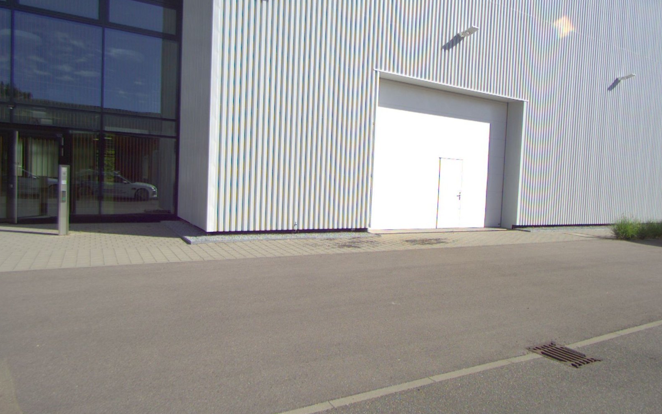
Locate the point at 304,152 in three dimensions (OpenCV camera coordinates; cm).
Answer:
(-69, -135, 1043)

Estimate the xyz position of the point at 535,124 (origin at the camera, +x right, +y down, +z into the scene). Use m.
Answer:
(7.43, -2.89, 15.22)

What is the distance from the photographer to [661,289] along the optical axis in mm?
7056

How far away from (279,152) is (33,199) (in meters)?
6.75

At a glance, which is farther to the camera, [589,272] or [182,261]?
[589,272]

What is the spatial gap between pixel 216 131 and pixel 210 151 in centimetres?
46

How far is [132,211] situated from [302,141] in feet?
18.5

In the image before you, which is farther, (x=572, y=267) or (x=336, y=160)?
(x=336, y=160)

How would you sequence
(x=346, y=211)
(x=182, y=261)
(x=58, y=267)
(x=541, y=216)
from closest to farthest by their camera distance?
(x=58, y=267) → (x=182, y=261) → (x=346, y=211) → (x=541, y=216)

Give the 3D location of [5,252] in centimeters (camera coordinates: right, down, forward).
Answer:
(-548, 75, 663)

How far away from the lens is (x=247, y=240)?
898 centimetres

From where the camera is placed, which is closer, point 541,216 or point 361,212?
point 361,212

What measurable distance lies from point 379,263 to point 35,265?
18.3 feet

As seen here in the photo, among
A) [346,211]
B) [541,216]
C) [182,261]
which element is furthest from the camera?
[541,216]

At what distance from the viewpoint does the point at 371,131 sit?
37.6 ft

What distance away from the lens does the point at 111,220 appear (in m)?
11.2

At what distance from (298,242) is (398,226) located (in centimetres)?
466

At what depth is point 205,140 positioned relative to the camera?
30.4ft

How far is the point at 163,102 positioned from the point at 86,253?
9.13 metres

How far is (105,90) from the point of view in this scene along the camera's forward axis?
1118 centimetres

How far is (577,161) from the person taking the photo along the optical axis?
54.9ft

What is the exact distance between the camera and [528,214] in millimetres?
15386

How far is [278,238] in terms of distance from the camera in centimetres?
947
